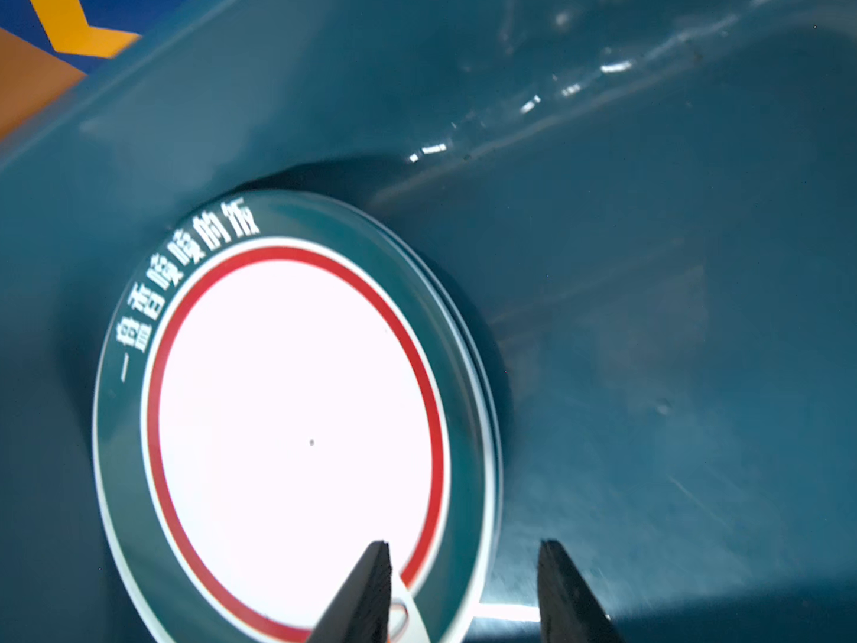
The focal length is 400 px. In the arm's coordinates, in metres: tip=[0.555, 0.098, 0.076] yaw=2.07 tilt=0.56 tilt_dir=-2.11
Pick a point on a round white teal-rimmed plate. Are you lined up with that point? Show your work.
Round white teal-rimmed plate: pixel (302, 421)
Spot straight below the gripper: (483, 517)
Offset right in the image ≈ -0.070 m
Offset up in the image ≈ 0.022 m
Image right, in the arm's axes = (cos(yaw), sin(yaw)) = (cos(2.07), sin(2.07)) = (-0.479, 0.878)
Image up, in the arm's axes = (-sin(yaw), cos(yaw)) = (-0.878, -0.479)
Move = offset right × image right + offset up × image up = -0.070 × (-0.479, 0.878) + 0.022 × (-0.878, -0.479) = (0.014, -0.072) m
Target = tip + move = (0.555, 0.098) + (0.014, -0.072) = (0.569, 0.026) m
Distance to move = √(0.014² + (-0.072)²) = 0.073 m
Lined up (within 0.02 m)? 0.073 ≥ 0.02, so no
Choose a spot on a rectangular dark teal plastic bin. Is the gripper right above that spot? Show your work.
Rectangular dark teal plastic bin: pixel (738, 205)
Spot straight below the gripper: (483, 517)
Offset right in the image ≈ 0.074 m
Offset up in the image ≈ 0.088 m
Image right, in the arm's axes = (cos(yaw), sin(yaw)) = (cos(2.07), sin(2.07)) = (-0.479, 0.878)
Image up, in the arm's axes = (-sin(yaw), cos(yaw)) = (-0.878, -0.479)
Move = offset right × image right + offset up × image up = 0.074 × (-0.479, 0.878) + 0.088 × (-0.878, -0.479) = (-0.113, 0.023) m
Target = tip + move = (0.555, 0.098) + (-0.113, 0.023) = (0.442, 0.121) m
Distance to move = √((-0.113)² + 0.023²) = 0.115 m
Lined up (within 0.02 m)? 0.115 ≥ 0.02, so no
